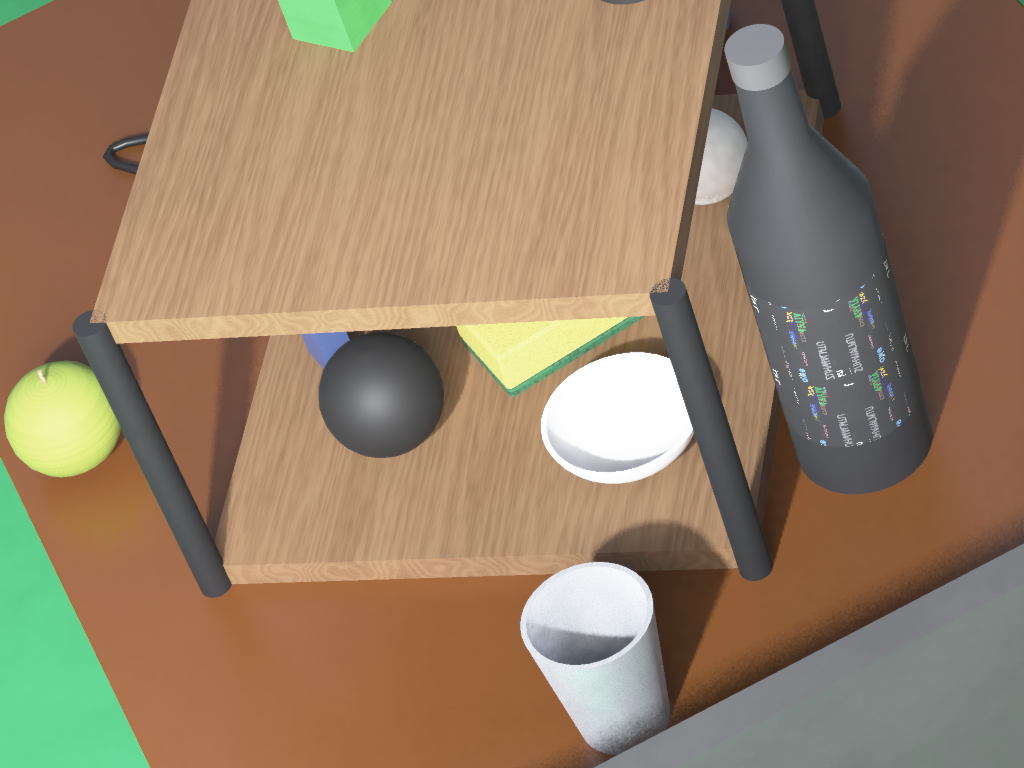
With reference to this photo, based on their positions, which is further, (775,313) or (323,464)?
(323,464)

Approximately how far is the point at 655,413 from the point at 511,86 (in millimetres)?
212

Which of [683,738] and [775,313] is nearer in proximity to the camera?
[683,738]

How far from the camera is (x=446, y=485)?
2107mm

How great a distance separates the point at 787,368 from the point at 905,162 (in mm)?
267

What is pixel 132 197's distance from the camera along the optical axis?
2.03 m

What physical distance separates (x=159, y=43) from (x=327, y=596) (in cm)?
51.2

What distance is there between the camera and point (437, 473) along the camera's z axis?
211.5 centimetres

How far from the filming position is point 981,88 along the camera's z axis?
2237 millimetres

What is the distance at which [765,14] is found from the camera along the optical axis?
232.9 cm

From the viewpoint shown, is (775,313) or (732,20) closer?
(775,313)

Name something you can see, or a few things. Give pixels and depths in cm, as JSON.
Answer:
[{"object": "bowl", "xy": [617, 419], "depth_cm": 210.2}, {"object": "ball", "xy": [381, 395], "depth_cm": 208.1}]

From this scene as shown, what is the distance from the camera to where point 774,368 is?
200.4 cm

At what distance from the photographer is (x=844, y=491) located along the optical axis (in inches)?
80.71

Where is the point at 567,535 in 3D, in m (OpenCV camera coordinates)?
(0.030, 0.083, 2.059)

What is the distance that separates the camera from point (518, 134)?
6.504ft

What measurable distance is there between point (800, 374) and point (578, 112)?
0.18 metres

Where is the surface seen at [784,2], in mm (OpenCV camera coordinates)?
(158, -222, 2190)
